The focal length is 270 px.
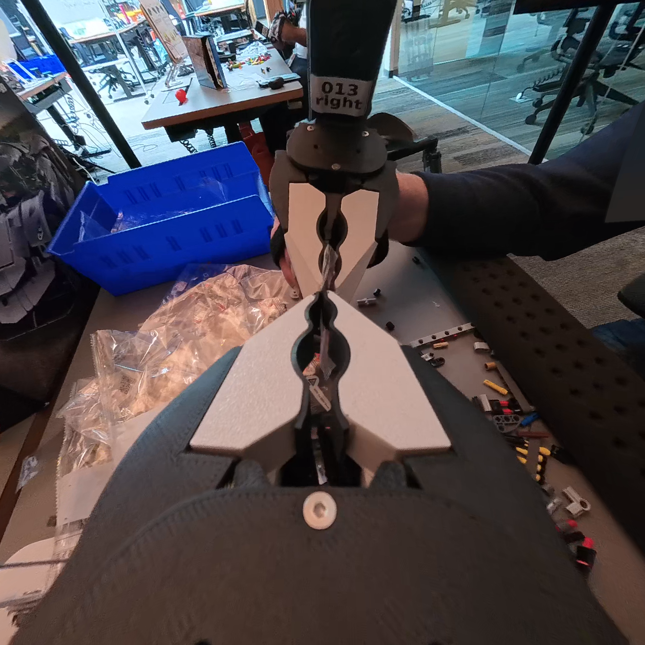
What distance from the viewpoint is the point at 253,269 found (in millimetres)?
379

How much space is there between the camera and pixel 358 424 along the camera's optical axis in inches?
2.70

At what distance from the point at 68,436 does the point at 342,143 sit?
0.361 metres

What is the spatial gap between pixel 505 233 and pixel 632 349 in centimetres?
24.2

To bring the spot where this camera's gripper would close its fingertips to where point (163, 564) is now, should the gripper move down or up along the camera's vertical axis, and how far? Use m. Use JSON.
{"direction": "down", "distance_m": 0.054}

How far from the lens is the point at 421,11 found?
10.974 ft

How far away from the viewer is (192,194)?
1.702ft

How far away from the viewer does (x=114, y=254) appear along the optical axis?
1.215 feet

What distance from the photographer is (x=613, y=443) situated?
211 mm

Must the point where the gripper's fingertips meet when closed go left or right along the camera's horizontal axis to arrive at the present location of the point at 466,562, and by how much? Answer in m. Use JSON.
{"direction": "right", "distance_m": 0.023}

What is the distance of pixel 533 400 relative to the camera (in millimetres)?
249

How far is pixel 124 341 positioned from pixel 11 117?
38.3 cm

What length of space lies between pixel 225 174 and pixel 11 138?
27.7 cm

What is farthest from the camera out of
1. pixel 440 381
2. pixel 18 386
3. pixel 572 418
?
pixel 18 386

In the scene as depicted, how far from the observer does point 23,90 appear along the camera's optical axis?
2.031 metres

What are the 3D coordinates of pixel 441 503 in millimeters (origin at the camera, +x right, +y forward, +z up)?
(22, 50, -34)

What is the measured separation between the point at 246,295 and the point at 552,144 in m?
2.683

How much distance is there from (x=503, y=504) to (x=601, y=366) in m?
0.296

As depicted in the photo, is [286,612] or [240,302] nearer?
[286,612]

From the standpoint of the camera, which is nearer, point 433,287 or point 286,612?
point 286,612

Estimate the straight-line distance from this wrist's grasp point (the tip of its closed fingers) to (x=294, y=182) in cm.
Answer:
8.9

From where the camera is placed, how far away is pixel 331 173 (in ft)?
0.617

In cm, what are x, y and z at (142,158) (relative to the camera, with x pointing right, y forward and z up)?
(-189.1, 284.0, 171.9)

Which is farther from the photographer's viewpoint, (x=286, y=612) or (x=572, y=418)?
(x=572, y=418)

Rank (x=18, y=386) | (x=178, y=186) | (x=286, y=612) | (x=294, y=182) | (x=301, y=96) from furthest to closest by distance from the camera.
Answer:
1. (x=301, y=96)
2. (x=178, y=186)
3. (x=18, y=386)
4. (x=294, y=182)
5. (x=286, y=612)

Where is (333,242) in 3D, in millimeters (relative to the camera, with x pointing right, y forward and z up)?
(8, 202, 60)

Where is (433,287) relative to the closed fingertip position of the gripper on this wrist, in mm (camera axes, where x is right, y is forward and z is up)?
(148, 208, 31)
